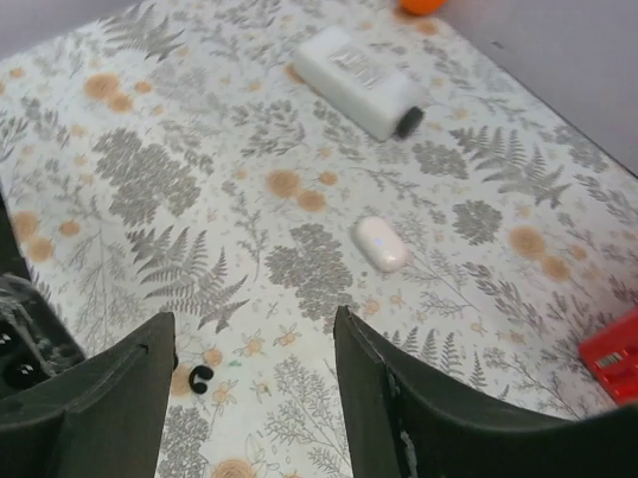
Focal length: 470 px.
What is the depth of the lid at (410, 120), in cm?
55.1
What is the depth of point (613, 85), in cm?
55.6
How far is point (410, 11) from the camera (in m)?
0.677
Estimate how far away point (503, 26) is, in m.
0.627
